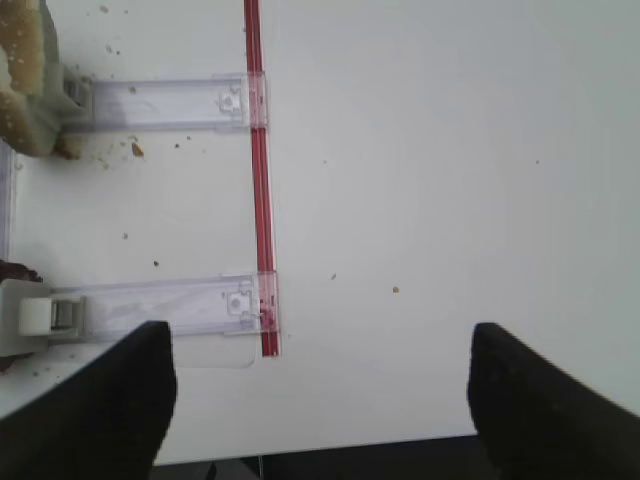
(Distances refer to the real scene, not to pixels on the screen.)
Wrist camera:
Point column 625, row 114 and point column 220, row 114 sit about 29.4 cm from each other.
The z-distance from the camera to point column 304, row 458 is 30.4 cm.
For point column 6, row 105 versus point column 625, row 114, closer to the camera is point column 6, row 105.
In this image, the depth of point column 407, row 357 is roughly 31.8 cm.
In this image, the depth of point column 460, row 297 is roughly 32.8 cm.
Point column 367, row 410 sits 30.9 cm from the camera.
